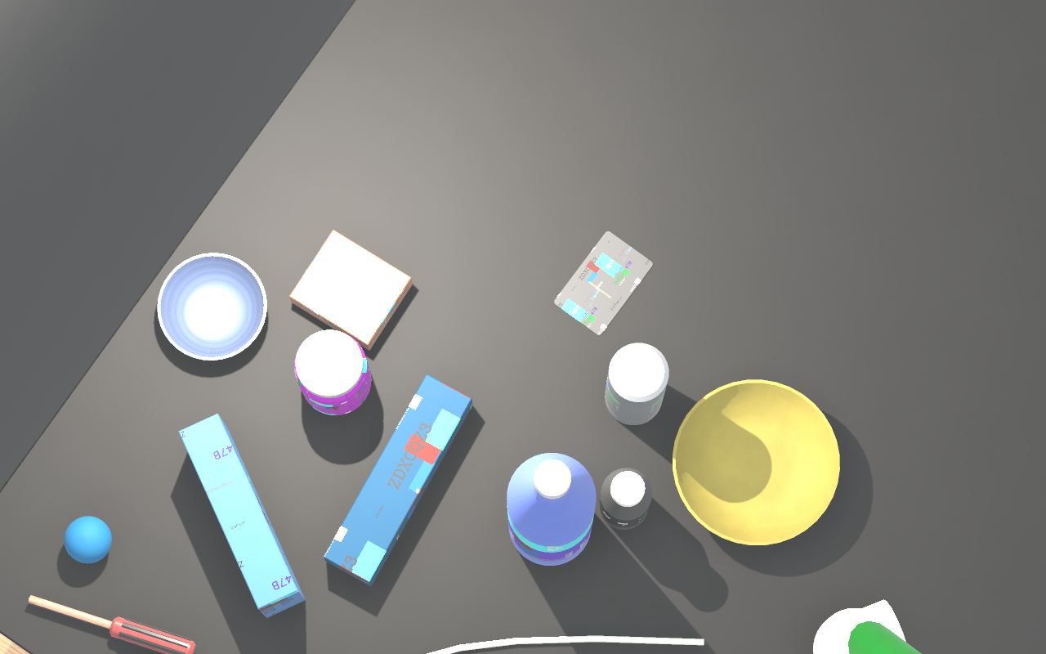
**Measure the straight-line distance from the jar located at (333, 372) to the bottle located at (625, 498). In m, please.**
~0.28 meters.

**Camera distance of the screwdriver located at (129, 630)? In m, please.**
~2.49 meters.

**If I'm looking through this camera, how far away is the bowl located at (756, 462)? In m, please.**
~2.53 meters.

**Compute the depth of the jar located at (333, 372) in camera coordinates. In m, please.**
~2.46 meters.

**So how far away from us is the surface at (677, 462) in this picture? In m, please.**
~2.51 meters.

